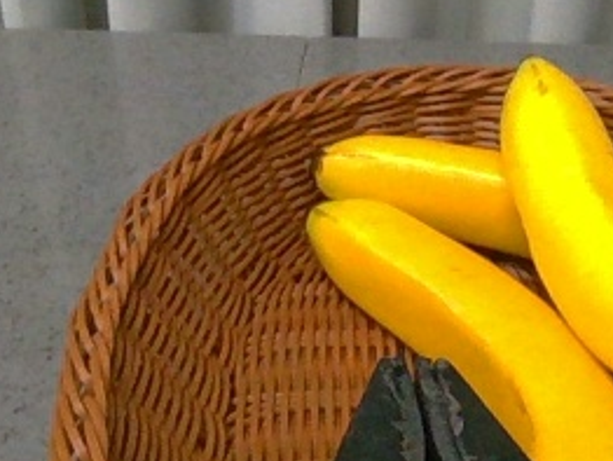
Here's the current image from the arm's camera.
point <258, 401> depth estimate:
0.32 metres
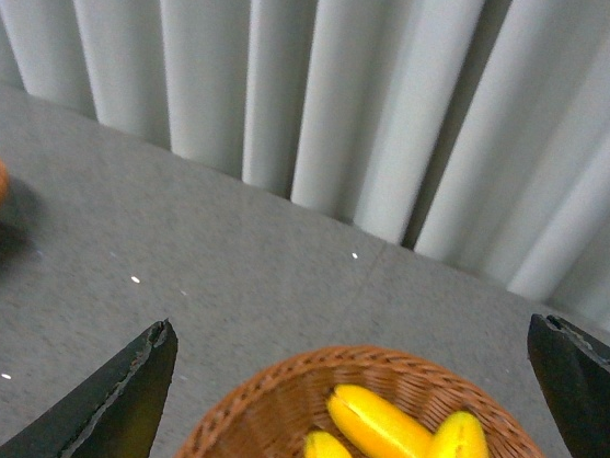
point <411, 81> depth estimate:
0.42 metres
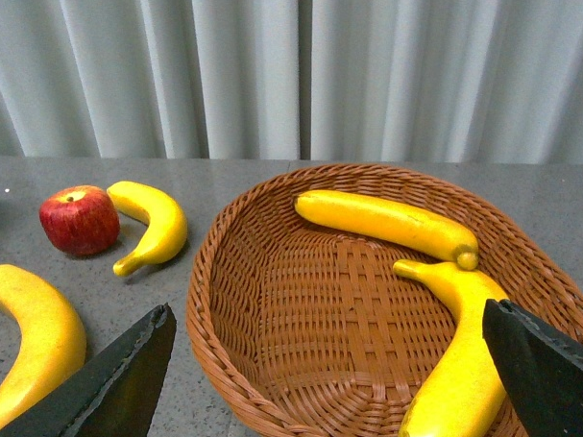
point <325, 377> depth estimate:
0.25 metres
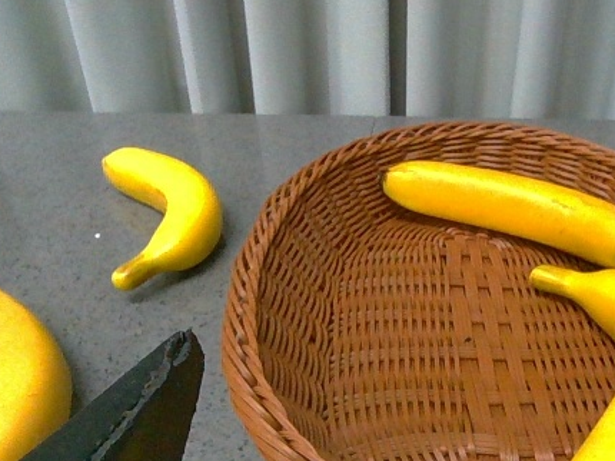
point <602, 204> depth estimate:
0.33 metres
